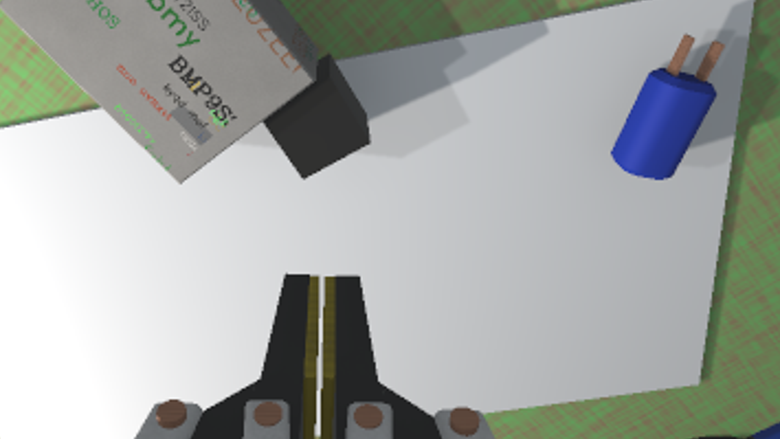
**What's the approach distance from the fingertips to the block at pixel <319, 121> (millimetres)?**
111 millimetres more.

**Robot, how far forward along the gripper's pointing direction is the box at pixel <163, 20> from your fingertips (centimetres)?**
I'd say 9.7 centimetres.

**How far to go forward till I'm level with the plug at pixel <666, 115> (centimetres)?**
12.1 centimetres or so.

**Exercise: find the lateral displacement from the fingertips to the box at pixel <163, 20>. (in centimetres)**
Estimate: 5.5 centimetres left.

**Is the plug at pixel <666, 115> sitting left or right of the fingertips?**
Right.

